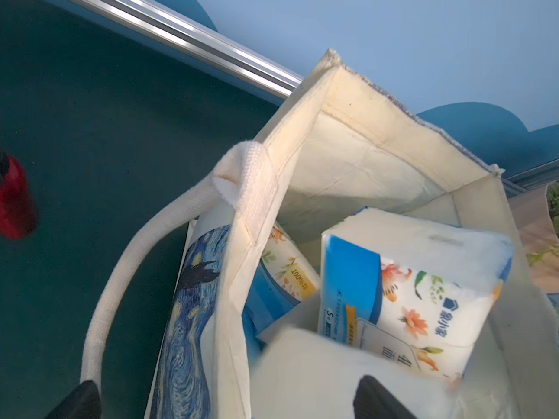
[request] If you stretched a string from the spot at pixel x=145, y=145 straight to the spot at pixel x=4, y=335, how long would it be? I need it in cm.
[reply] 25.6 centimetres
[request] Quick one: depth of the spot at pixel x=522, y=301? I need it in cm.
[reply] 23.8 centimetres
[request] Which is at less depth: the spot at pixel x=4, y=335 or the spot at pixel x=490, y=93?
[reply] the spot at pixel x=4, y=335
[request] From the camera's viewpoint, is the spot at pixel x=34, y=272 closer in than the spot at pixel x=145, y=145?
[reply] yes
